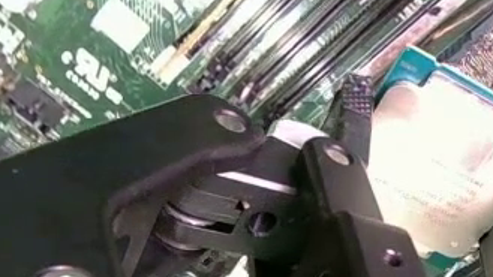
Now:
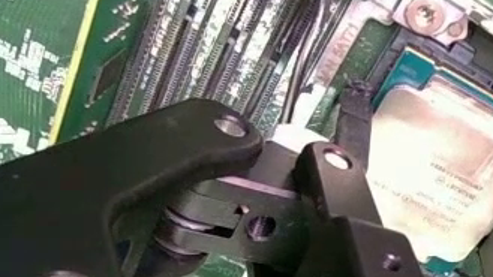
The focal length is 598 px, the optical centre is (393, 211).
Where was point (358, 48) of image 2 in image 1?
out of view
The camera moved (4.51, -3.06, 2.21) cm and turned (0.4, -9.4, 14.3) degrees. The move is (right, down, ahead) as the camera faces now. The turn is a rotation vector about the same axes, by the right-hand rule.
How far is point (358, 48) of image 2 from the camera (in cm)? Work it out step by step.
Match in image 1: out of view, so can't triangulate
Estimated depth ≈ 13.8 cm
